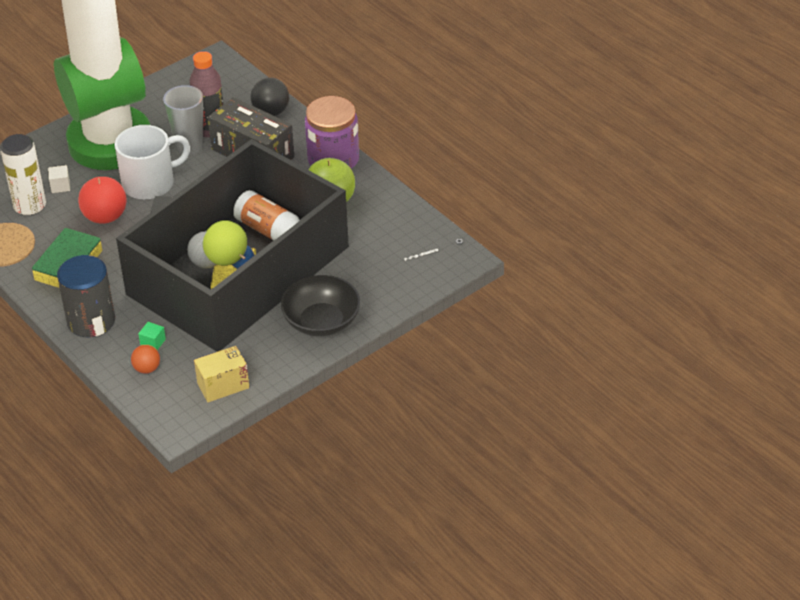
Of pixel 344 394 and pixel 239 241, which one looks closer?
pixel 239 241

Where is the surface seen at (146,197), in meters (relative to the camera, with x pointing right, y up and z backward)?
(-0.416, 0.168, -3.063)

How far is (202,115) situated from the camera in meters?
3.11

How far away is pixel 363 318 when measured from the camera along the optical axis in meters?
2.86

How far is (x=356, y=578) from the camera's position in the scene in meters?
3.56

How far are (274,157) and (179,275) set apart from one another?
0.30 metres

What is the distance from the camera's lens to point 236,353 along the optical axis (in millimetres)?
2737

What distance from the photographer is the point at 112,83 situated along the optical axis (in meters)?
3.02

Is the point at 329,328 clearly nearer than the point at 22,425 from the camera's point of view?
Yes

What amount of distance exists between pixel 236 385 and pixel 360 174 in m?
0.52

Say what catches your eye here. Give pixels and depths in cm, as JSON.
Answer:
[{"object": "sponge", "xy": [63, 252], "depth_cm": 293.6}, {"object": "cup", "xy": [186, 116], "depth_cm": 307.5}]

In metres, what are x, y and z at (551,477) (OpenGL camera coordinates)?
(0.303, -0.355, -3.731)

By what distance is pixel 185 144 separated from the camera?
3074 millimetres

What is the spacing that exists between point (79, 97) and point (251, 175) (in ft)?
1.00

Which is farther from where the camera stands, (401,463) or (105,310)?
(401,463)

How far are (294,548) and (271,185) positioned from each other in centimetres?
90.6

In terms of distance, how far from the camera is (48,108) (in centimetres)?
461.0

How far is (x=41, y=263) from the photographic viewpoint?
2.92 m
